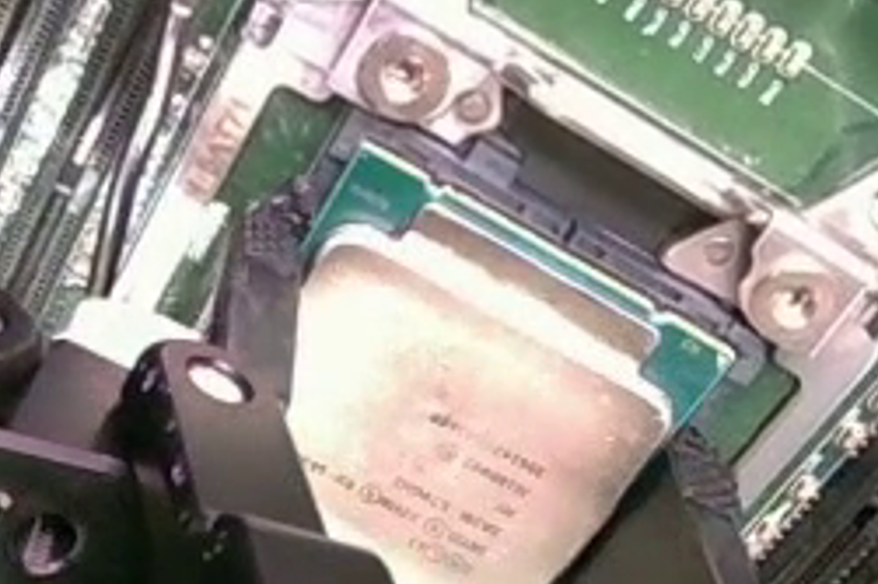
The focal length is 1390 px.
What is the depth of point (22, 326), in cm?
10.8
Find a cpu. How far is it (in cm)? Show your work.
Position in the image: (473, 449)
Opposite edges: (300, 291), (605, 520)
Apparent size = √((605 − 300)² + (520 − 291)²) = 381 px
Actual size ≈ 4.2 cm
Depth = focal length × actual size ÷ apparent size = 1390 × 4.2 ÷ 381 = 15.3 cm
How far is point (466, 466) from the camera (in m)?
0.150
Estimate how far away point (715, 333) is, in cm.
14.8
